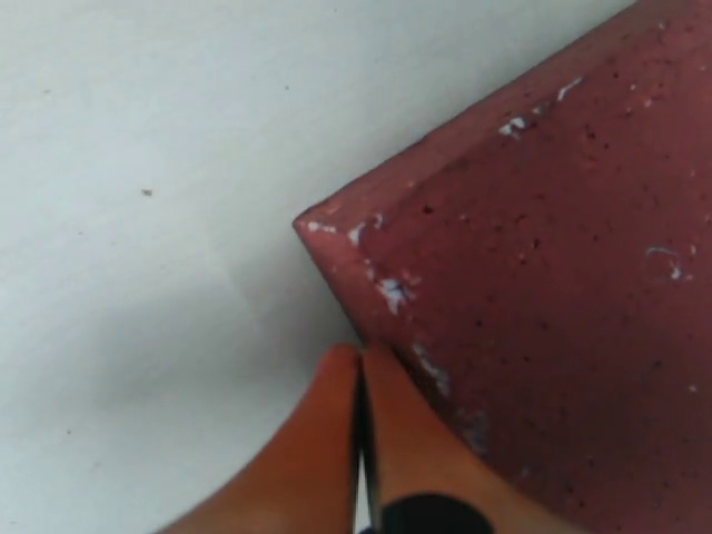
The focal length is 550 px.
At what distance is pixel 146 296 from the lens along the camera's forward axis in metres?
0.130

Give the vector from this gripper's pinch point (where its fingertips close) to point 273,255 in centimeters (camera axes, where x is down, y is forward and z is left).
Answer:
(-2.9, 2.0, 2.2)

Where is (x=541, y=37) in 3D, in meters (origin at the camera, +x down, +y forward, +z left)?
(-0.061, 0.163, -0.055)

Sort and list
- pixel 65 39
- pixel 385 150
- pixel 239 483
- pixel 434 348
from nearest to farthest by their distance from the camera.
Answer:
pixel 239 483
pixel 434 348
pixel 65 39
pixel 385 150

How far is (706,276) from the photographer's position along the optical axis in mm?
121

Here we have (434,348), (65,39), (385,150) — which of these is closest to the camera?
(434,348)

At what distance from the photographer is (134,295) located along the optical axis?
129 mm

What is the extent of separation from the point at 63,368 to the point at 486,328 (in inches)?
3.71

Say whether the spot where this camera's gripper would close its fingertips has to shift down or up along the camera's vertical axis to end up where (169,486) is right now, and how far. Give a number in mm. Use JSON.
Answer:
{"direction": "down", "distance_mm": 28}

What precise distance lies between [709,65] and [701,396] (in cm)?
7.2

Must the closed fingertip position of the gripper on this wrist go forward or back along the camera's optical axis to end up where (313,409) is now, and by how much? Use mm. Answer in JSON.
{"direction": "back", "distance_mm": 32}

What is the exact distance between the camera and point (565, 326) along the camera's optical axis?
0.110m

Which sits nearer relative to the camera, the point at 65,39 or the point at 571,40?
the point at 65,39

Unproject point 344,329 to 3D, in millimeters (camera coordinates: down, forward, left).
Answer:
(24, 147, 3)

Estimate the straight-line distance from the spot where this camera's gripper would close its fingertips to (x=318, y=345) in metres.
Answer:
0.028

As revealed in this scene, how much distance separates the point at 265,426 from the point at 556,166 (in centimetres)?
9.5

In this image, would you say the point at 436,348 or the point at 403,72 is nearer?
the point at 436,348

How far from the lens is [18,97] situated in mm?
120

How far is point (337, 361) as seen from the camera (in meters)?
0.106

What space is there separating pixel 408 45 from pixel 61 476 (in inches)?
5.38

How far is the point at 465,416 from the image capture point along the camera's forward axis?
104mm

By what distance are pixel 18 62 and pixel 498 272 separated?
0.362 ft

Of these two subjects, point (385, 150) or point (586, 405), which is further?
point (385, 150)

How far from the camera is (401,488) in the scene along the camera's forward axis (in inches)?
2.62

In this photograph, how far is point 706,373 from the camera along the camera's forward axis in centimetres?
12.2

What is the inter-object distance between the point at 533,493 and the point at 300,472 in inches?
2.36

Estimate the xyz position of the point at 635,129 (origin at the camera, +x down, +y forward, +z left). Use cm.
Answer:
(-2.3, 11.4, -5.8)
